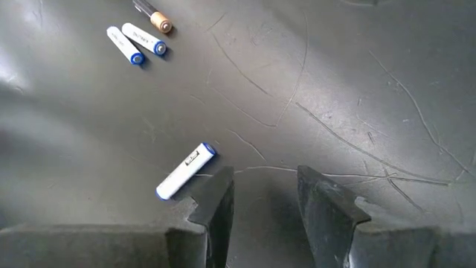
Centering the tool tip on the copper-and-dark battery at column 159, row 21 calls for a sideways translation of 0.070 m left.
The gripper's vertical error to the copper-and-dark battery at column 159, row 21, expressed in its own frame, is 0.073 m up.
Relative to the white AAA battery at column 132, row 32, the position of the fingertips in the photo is lower.
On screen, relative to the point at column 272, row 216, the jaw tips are higher.
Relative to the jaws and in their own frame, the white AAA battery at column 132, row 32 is 0.093 m left, 0.065 m up and 0.105 m forward.
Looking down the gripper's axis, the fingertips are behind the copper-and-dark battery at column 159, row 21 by 0.101 m.
